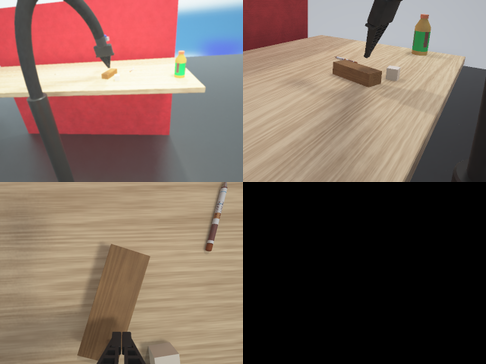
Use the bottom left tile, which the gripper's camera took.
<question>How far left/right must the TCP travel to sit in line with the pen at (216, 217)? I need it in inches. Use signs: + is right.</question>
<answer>4.9</answer>
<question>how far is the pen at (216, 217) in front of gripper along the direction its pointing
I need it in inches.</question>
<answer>4.1</answer>
